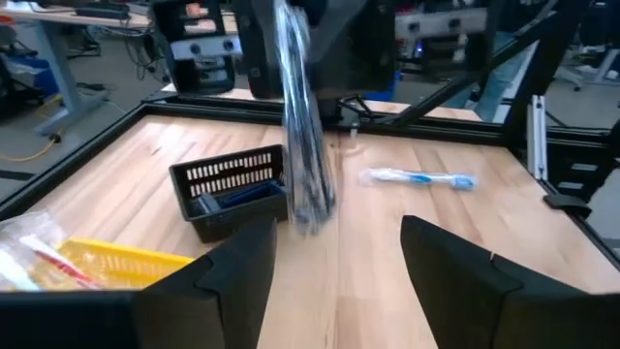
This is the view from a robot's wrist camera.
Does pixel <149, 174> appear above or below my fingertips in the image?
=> above
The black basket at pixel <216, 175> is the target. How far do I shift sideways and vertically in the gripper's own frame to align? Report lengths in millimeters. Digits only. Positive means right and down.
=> -140, 86
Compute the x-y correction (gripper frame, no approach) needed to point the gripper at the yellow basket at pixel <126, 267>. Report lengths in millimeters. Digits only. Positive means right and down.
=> -179, 116
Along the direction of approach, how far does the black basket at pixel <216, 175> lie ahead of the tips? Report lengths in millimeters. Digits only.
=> 299
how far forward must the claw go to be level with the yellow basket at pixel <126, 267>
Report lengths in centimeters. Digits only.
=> 13.9
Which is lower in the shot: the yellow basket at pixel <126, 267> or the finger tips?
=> the yellow basket at pixel <126, 267>
